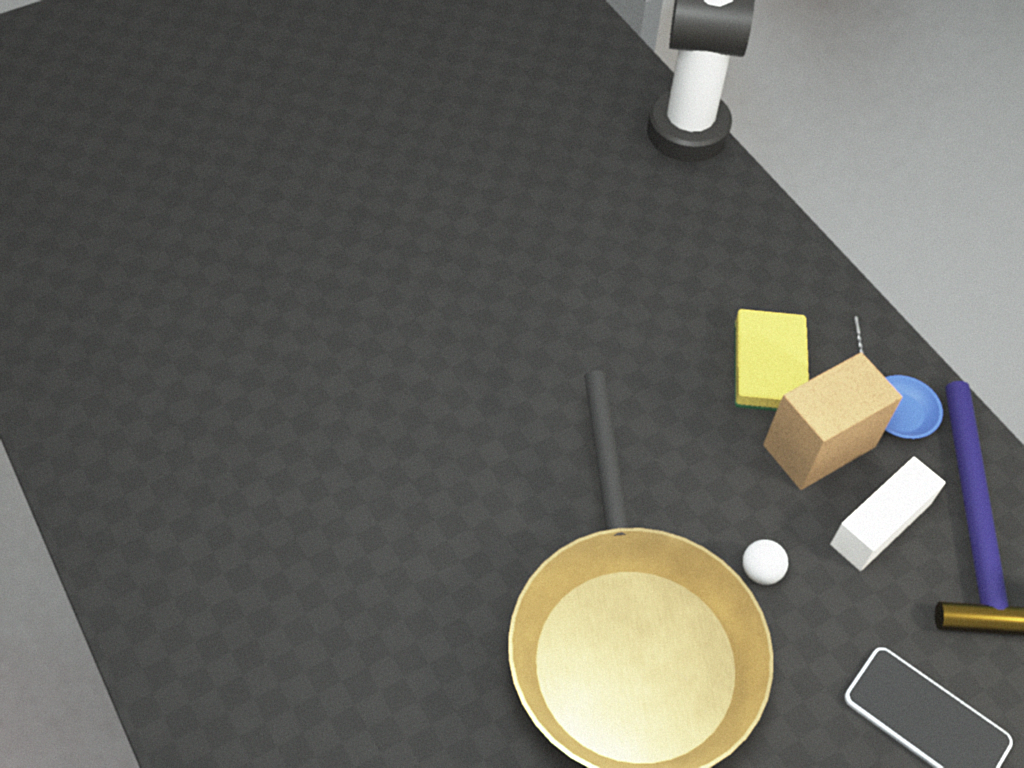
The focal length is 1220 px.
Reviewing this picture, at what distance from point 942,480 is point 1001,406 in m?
1.14

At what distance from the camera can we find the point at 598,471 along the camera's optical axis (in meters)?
1.20

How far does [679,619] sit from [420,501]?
0.28 metres

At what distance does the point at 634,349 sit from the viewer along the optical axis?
1.34 meters

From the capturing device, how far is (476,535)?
3.970 feet

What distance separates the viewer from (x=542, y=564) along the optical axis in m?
1.15

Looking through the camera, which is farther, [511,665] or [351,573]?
[351,573]

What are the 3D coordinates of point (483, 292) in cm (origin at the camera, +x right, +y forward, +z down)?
(-3.2, 137.8, -10.4)

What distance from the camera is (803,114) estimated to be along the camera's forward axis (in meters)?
2.65

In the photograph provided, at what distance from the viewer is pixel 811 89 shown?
105.98 inches

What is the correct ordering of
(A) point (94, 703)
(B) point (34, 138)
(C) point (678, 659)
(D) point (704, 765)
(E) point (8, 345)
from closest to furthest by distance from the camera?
(D) point (704, 765), (C) point (678, 659), (E) point (8, 345), (B) point (34, 138), (A) point (94, 703)

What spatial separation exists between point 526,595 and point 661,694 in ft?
0.50

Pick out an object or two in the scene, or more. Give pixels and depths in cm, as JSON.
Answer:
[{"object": "pan", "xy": [638, 639], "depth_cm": 115.1}, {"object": "block", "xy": [887, 513], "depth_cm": 118.4}]

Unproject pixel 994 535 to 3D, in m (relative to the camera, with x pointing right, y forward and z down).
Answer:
(0.476, 1.201, 0.149)

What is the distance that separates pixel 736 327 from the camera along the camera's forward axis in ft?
4.42

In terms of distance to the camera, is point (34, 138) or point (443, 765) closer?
point (443, 765)

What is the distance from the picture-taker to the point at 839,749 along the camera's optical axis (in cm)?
110.3

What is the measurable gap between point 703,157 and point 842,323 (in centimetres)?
27.8
